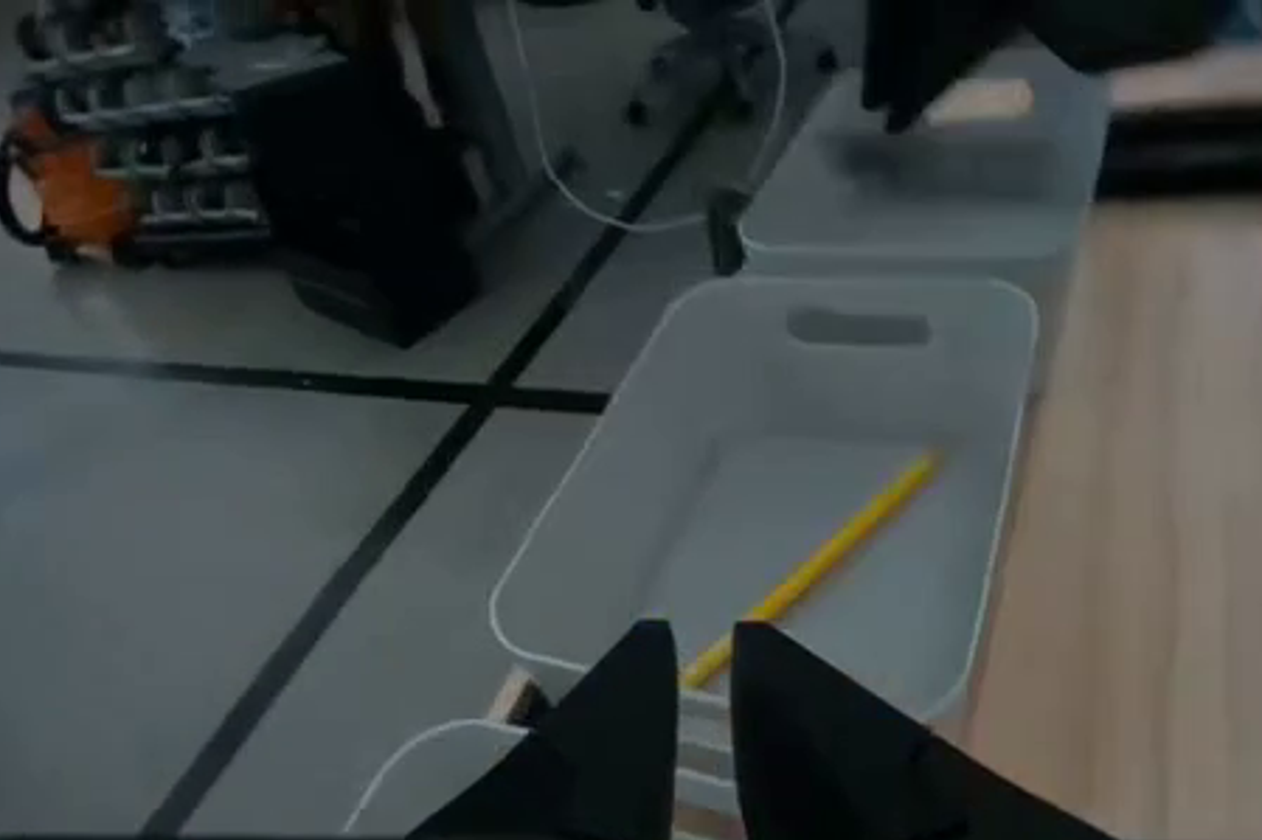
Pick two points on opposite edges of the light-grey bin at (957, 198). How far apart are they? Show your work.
Physical size ≈ 16.2 cm
Opposite edges: (798, 129), (1084, 222)
Size in pixels = √((1084 − 798)² + (222 − 129)²) = 301 px
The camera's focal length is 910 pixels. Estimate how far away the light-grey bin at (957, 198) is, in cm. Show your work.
Distance = focal length × physical size ÷ size in pixels = 910 × 16.2 ÷ 301 = 49.0 cm
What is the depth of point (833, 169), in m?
0.487
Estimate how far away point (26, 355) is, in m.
2.760
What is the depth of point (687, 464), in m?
0.387
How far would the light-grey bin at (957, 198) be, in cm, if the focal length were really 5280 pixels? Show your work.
Distance = focal length × physical size ÷ size in pixels = 5280 × 16.2 ÷ 301 = 284.2 cm
